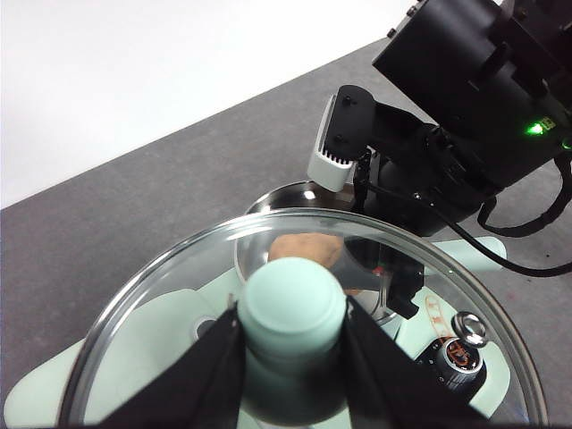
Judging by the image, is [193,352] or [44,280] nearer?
[193,352]

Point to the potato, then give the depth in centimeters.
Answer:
(308,249), 19.5 centimeters

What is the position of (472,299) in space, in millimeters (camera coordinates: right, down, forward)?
(71, 34, 162)

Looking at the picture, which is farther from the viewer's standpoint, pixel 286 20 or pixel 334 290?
pixel 286 20

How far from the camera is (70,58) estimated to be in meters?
0.508

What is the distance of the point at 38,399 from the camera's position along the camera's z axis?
0.994 ft

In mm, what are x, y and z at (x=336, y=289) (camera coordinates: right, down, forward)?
(12, 20, 110)

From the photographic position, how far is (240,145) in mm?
649

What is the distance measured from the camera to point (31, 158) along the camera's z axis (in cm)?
54.6

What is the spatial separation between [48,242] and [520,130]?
53.1 centimetres

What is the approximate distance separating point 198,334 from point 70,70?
0.480 metres

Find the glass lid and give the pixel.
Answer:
[153, 348]

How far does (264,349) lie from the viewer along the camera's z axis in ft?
0.334

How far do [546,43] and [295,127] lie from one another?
1.701 ft

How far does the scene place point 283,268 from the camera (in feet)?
0.377

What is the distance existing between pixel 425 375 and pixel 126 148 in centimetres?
63.6

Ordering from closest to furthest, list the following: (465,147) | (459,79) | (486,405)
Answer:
(459,79)
(465,147)
(486,405)

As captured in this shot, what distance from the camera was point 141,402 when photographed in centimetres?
7.3

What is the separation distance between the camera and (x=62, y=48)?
19.50 inches
